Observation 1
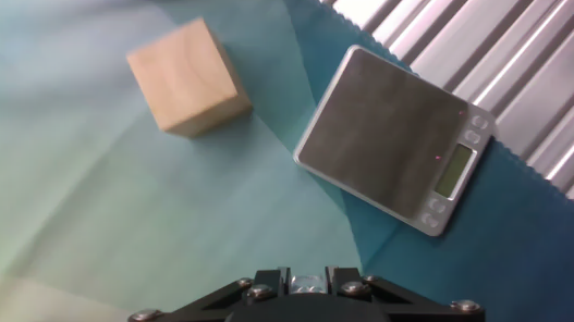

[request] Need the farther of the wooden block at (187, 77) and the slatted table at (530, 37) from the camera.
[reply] The slatted table
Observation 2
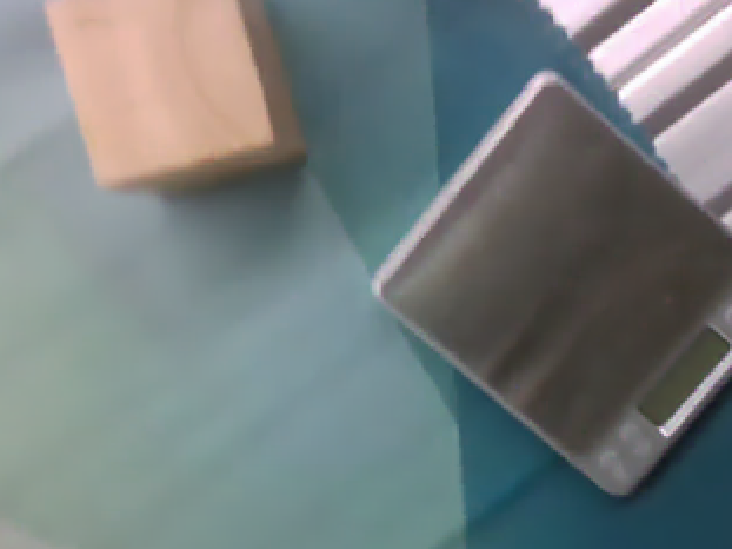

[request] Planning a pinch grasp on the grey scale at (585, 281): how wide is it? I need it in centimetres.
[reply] 12.6cm
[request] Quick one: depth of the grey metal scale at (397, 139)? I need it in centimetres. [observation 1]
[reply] 37.4cm
